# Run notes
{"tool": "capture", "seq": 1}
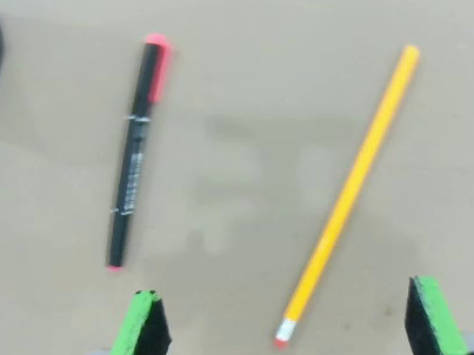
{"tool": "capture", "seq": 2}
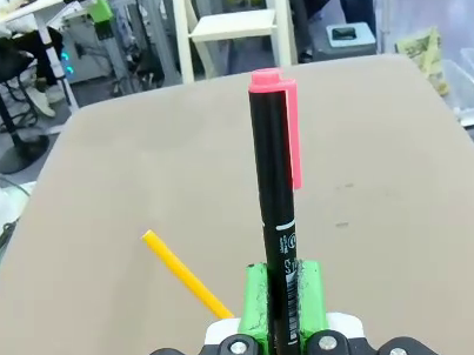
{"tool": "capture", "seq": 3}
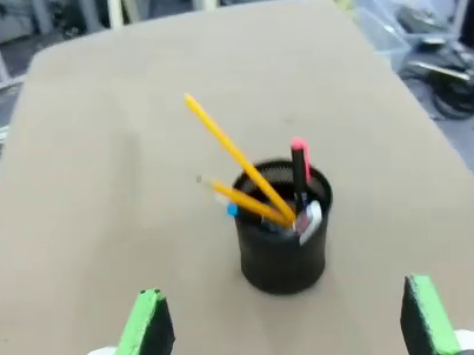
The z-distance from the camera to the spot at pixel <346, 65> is 612 mm.
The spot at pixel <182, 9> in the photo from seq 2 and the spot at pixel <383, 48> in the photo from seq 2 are 915 mm apart.
